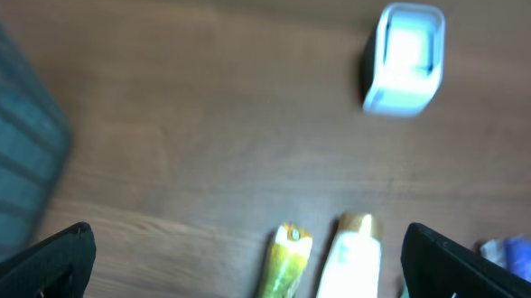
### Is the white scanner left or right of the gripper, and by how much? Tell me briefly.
From here, 22.5 cm right.

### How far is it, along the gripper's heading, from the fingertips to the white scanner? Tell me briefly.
34.2 cm more.

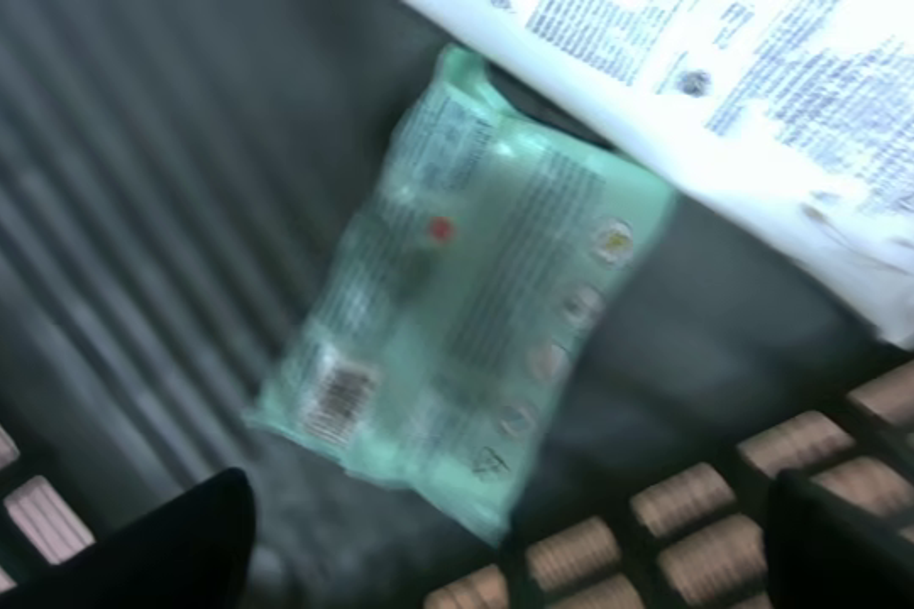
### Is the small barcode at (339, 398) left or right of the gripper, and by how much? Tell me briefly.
From here, 5.0 cm left.

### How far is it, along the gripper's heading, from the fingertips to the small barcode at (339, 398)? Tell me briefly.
7.2 cm more.

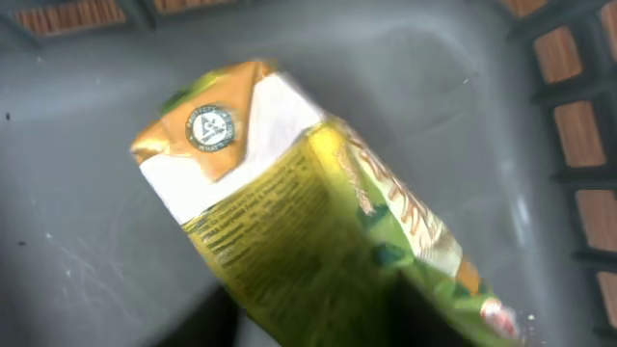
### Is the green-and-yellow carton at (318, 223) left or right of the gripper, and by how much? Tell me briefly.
From here, 0.3 cm right.

